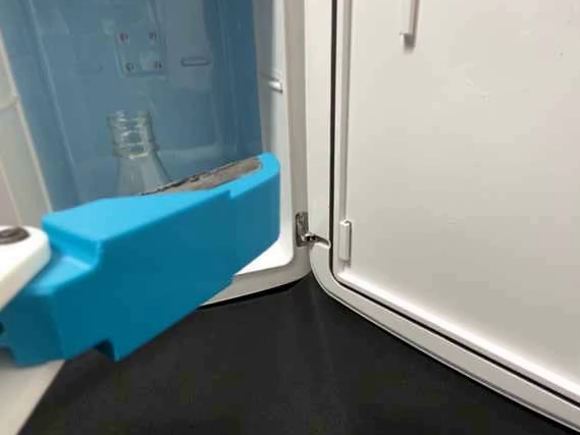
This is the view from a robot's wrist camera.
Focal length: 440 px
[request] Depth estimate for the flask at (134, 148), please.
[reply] approximately 37.6 cm
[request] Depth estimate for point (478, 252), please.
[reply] approximately 27.7 cm
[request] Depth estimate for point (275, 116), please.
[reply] approximately 38.3 cm
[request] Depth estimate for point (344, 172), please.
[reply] approximately 34.4 cm
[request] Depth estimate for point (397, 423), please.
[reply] approximately 28.1 cm
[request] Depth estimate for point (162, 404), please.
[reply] approximately 30.9 cm
